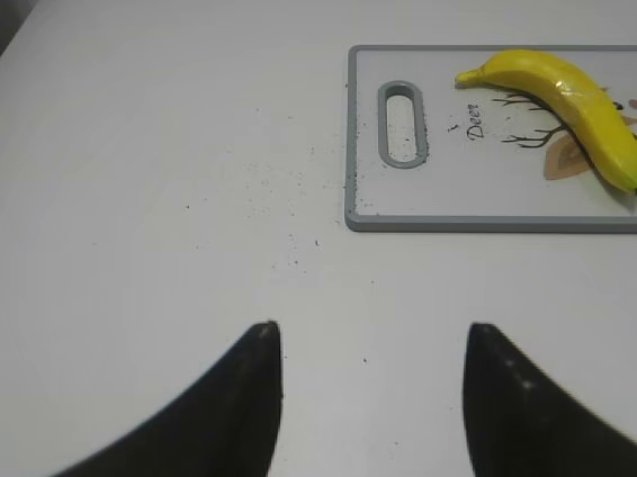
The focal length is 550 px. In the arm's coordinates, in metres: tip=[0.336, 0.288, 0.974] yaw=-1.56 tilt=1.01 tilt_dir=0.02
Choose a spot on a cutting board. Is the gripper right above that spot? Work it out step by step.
Cutting board: at (371, 205)
Where the gripper would land: below the image
Gap right in the image ≈ 0.001 m
Gap up in the image ≈ 0.222 m
Image right, in the arm's axes = (cos(yaw), sin(yaw)) = (cos(-1.56), sin(-1.56)) = (0.011, -1.000)
Image up, in the arm's axes = (-sin(yaw), cos(yaw)) = (1.000, 0.011)
Move = gap right * image right + gap up * image up = 0.001 * (0.011, -1.000) + 0.222 * (1.000, 0.011) = (0.222, 0.001) m
Target = tip + move = (0.336, 0.288) + (0.222, 0.001) = (0.558, 0.289) m
Length of the move = sqrt(0.222^2 + 0.001^2) = 0.222 m
Lined up (within 0.02 m)? 0.222 >= 0.02, so no
